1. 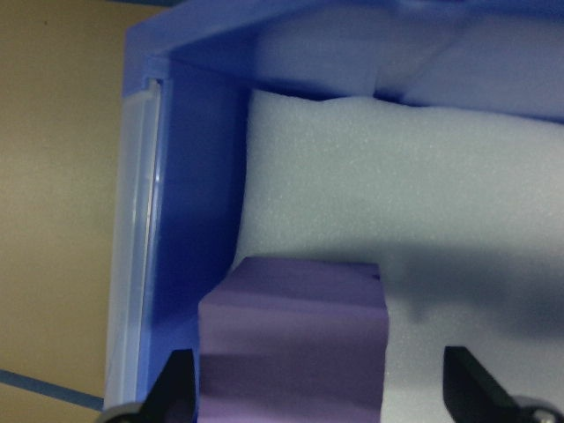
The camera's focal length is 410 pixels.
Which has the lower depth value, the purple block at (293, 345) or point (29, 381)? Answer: purple block at (293, 345)
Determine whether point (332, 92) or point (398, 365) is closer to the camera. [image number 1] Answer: point (332, 92)
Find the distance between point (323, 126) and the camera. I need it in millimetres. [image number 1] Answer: 173
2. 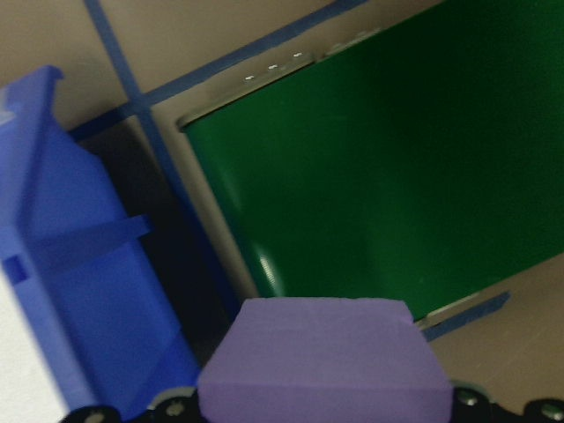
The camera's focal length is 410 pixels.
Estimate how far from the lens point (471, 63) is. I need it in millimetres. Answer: 212
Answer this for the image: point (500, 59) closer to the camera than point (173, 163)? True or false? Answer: true
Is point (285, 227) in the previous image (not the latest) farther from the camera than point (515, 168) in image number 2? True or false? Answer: false
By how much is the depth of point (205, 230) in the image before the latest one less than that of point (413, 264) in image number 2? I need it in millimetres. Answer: 50
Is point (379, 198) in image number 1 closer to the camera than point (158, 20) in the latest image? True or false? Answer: true
